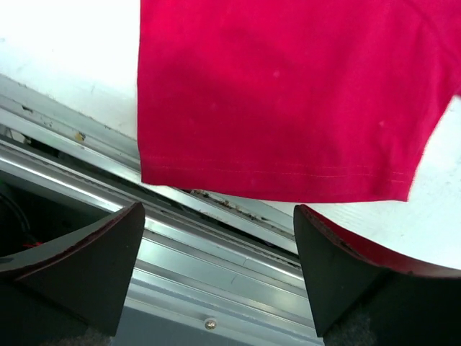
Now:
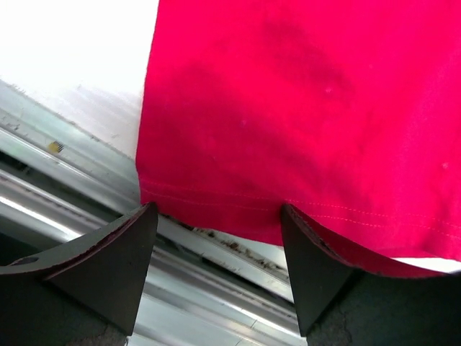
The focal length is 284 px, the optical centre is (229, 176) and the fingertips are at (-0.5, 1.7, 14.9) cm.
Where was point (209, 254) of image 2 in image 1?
[205, 210]
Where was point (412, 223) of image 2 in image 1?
[361, 173]
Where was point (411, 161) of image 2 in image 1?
[352, 122]
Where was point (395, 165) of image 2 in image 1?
[340, 127]
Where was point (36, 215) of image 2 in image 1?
[74, 188]
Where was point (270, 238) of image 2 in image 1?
[253, 194]
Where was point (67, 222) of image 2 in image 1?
[95, 192]
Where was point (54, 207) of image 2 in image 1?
[85, 181]
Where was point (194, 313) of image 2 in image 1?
[198, 256]
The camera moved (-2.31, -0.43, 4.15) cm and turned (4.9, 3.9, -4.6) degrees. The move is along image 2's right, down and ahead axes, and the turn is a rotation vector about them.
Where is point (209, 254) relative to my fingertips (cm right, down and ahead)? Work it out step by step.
Same point in image 1: (205, 210)
Lens distortion: small
Corrected for the turn = (205, 210) rotated by (-4.9, -3.9, 4.6) degrees = (181, 232)
Shift in x = 181 − 209 = -28 px
Pixels from centre = 181 − 229 = -48 px
Depth = (focal length × move right − pixels from centre × move ahead) / shift = (284 × (-2.31) − (-48) × 4.15) / (-28) = (-656.04 − (-199.2)) / (-28) = -456.84 / (-28) = 16.3 cm
Right of the camera = (x − centre x) × depth / focal length = (209 − 229) × 16.3 / 284 = -1.1 cm
Down from the camera = (y − centre y) × depth / focal length = (254 − 176) × 16.3 / 284 = 4.5 cm
From the fingertips = (right, down, depth) − fingertips = (-1.1, 4.5, 16.3) − (-0.5, 1.7, 14.9) = (-0.6, 2.8, 1.4) cm
If I closed now, would that point be between the fingertips? no
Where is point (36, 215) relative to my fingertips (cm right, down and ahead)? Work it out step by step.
Same point in image 1: (74, 188)
Lens distortion: small
Corrected for the turn = (74, 188) rotated by (-4.9, -3.9, 4.6) degrees = (45, 200)
Shift in y = 200 − 215 = -15 px
Pixels from centre = 200 − 176 = 24 px
Depth = (focal length × move down − pixels from centre × move ahead) / shift = (284 × (-0.43) − 24 × 4.15) / (-15) = (-122.12 − 99.6) / (-15) = -221.72 / (-15) = 14.8 cm
Right of the camera ≈ -10.2 cm
Down from the camera ≈ 2.1 cm
From the fingertips = (right, down, depth) − fingertips = (-10.2, 2.1, 14.8) − (-0.5, 1.7, 14.9) = (-9.7, 0.4, -0.1) cm
If I closed now, would that point be between the fingertips? no
